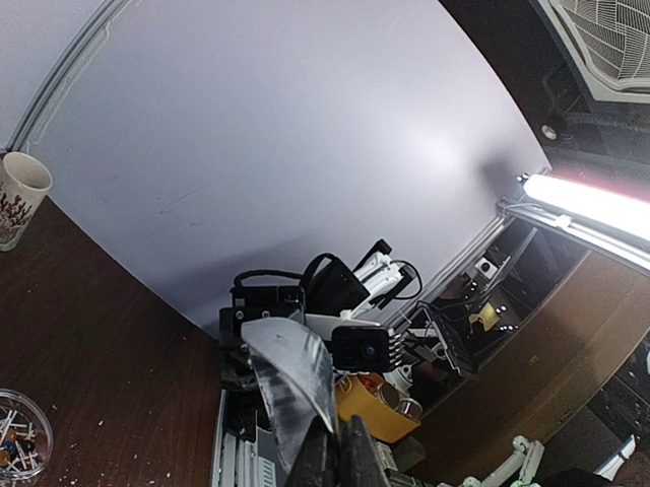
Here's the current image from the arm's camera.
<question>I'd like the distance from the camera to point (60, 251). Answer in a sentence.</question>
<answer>The distance from the camera to point (60, 251) is 19.7 in.</answer>
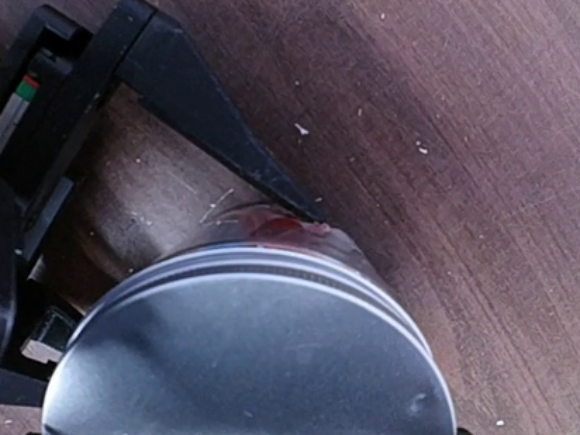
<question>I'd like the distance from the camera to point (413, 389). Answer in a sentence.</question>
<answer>The distance from the camera to point (413, 389) is 3.4 in.</answer>
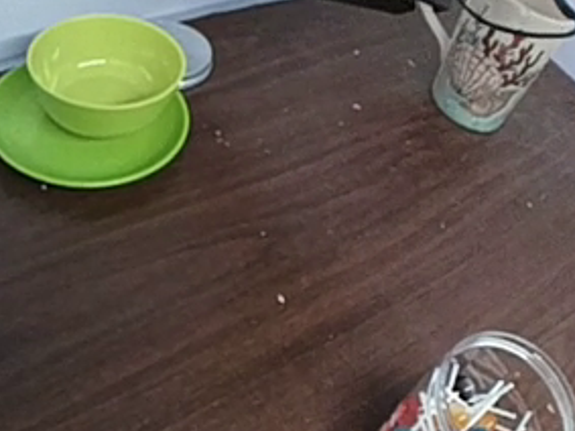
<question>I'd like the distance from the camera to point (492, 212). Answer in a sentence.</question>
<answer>The distance from the camera to point (492, 212) is 22.0 in.</answer>
